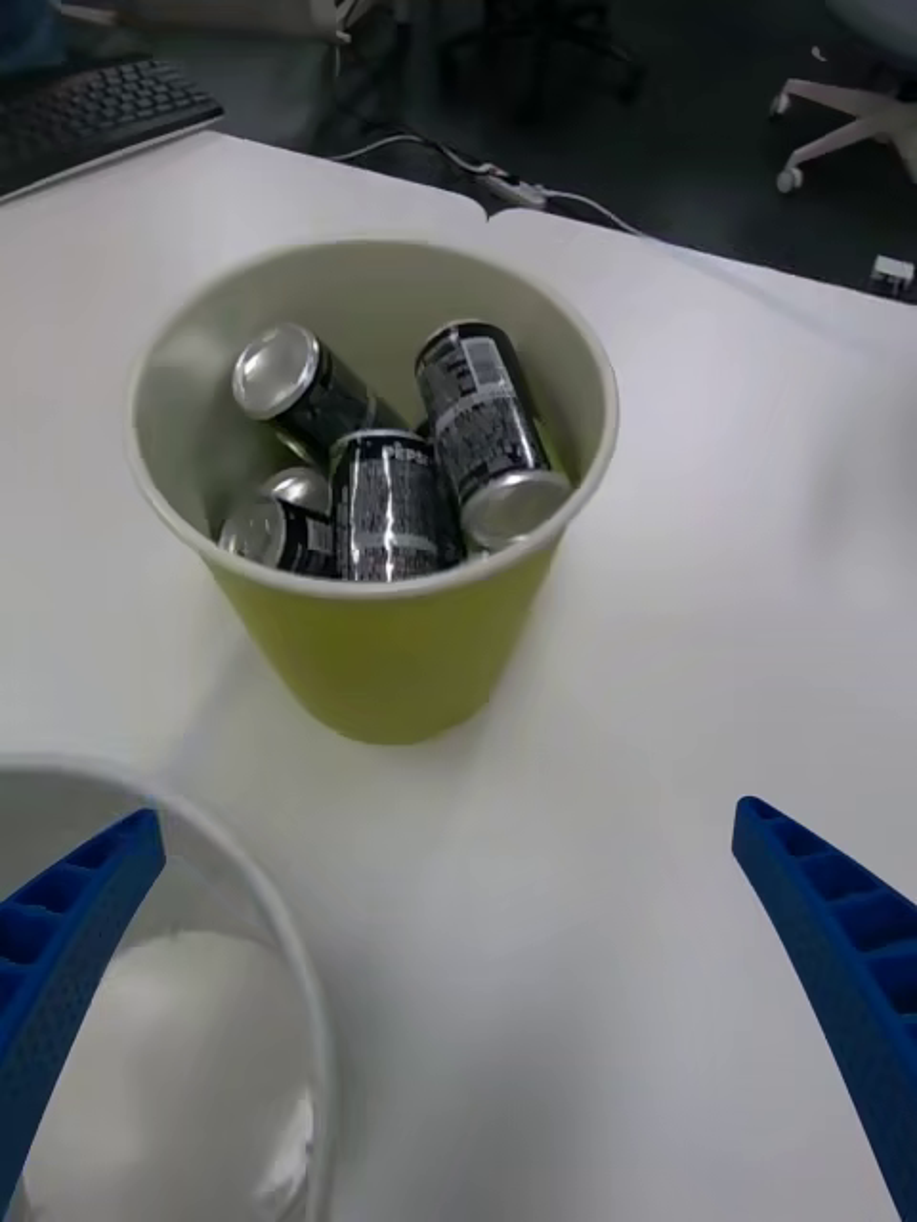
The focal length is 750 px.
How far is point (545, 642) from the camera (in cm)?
50.8
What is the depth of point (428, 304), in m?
0.385
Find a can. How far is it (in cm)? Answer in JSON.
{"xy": [478, 405], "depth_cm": 33.3}
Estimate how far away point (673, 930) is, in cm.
42.1
